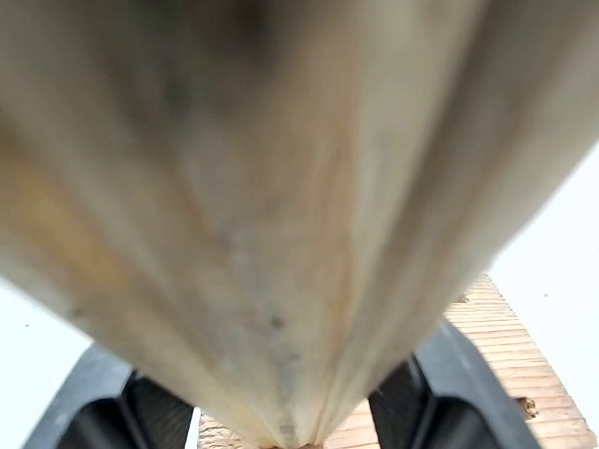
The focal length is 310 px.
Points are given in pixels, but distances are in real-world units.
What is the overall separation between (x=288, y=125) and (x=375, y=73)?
13 millimetres

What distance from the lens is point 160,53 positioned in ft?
0.126

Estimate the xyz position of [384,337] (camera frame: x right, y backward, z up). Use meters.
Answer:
(0.014, -0.051, -0.019)

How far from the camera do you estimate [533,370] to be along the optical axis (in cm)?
12.1

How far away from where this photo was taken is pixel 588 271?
1.005ft

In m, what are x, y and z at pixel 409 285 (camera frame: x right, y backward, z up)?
(0.016, -0.044, -0.009)

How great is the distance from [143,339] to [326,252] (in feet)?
0.108

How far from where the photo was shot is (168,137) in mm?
40

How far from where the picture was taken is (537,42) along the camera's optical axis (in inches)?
1.57

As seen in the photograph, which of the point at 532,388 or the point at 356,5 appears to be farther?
the point at 532,388

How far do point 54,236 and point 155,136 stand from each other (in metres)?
0.021

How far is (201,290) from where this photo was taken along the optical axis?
0.131 feet

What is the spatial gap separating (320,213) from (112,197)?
1.06 inches

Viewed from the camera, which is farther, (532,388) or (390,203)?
(532,388)

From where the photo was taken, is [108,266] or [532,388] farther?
[532,388]

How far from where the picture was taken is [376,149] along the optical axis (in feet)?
0.132

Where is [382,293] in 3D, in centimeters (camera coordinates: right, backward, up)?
(1.2, -4.4, -1.0)

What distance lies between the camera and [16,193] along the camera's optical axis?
4.1 centimetres

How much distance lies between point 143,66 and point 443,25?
37 mm

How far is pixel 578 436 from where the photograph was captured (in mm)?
102
